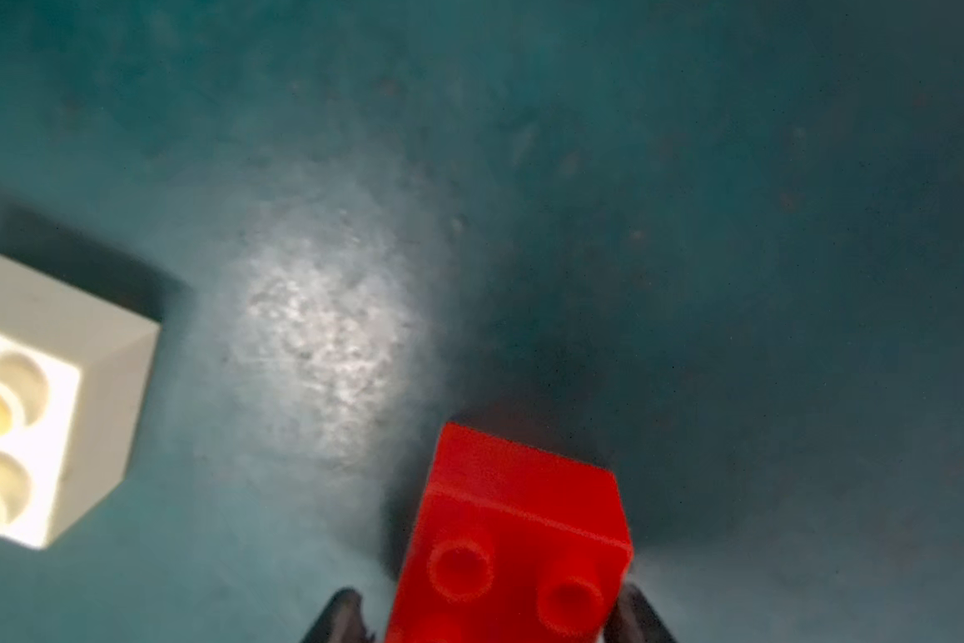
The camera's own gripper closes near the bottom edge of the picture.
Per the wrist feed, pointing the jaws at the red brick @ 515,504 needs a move up.
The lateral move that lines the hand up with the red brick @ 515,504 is 6 mm right.
